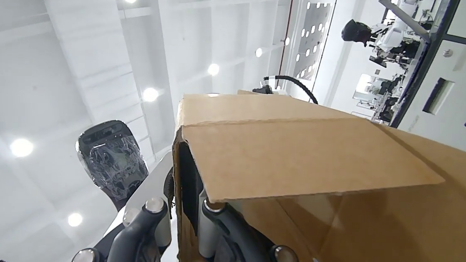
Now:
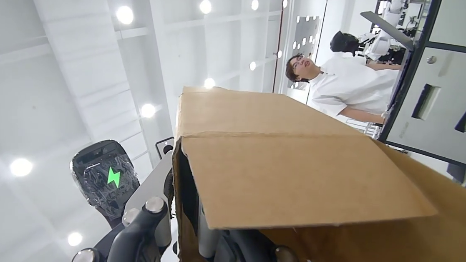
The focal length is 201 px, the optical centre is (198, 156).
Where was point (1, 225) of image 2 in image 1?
[3, 204]
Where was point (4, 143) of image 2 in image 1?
[5, 123]
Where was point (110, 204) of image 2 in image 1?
[116, 184]
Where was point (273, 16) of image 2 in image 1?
[283, 1]
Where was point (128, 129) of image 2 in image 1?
[130, 112]
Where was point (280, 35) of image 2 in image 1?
[289, 21]
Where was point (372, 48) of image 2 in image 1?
[384, 39]
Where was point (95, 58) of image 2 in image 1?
[97, 38]
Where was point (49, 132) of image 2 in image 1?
[50, 113]
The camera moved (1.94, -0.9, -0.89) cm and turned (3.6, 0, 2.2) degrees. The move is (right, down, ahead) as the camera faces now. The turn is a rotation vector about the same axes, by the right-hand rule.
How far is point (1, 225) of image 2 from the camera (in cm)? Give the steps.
Match in image 1: (3, 204)
Lens distortion: too large to triangulate
Depth by eye: about 291.8 cm
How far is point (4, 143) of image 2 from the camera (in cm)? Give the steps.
Match in image 1: (5, 123)
Lens distortion: too large to triangulate
Depth by eye: about 271.0 cm
